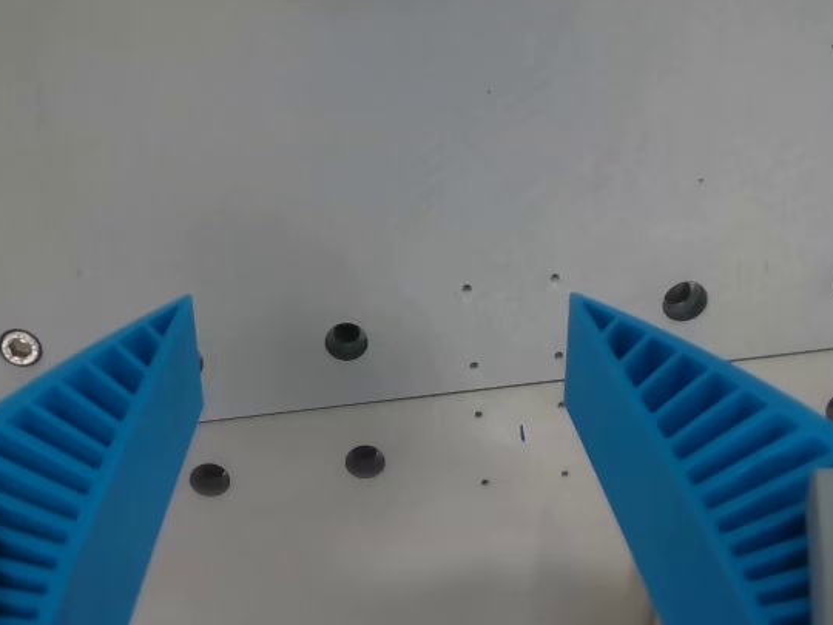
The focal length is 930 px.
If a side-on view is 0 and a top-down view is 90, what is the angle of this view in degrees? 66
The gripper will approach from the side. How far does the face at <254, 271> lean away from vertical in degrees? 90
